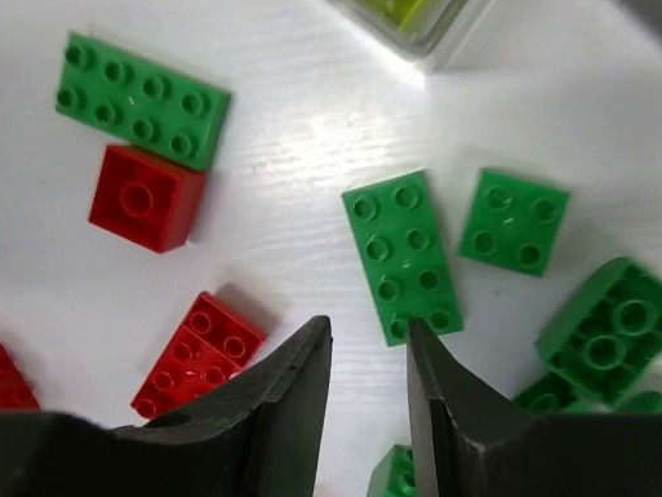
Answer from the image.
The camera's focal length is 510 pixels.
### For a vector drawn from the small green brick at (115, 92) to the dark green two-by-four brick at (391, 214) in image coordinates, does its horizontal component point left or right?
Right.

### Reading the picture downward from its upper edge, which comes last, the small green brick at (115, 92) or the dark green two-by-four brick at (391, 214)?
The dark green two-by-four brick.

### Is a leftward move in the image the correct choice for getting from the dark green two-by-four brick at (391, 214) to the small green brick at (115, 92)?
Yes.

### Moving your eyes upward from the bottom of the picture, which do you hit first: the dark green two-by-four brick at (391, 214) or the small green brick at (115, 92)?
The dark green two-by-four brick.

